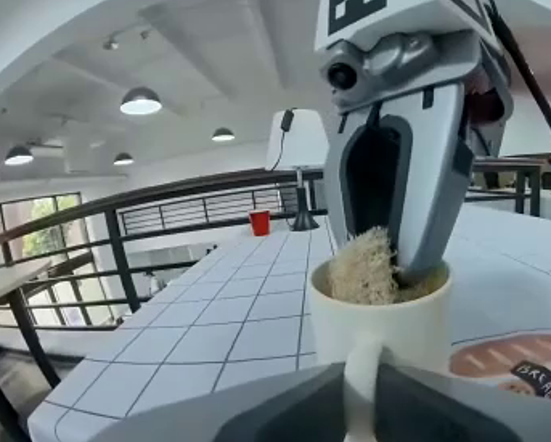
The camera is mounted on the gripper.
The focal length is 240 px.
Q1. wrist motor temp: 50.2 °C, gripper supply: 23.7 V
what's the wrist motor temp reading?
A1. 50.2 °C

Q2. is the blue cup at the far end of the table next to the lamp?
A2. The cup next to the lamp is red, not blue.

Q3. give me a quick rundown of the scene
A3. A gripper is holding a beige bristly item in an off-white mug, on a table with a white grid-patterned top. A lamp and a small cup stand further down the table. Behind it are dark railings and a white ceiling with dome-shaped hanging lights.

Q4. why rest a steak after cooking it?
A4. So it keeps more of its juices

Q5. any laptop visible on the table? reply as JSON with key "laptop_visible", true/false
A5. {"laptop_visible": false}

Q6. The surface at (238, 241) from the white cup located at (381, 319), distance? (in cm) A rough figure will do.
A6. 68

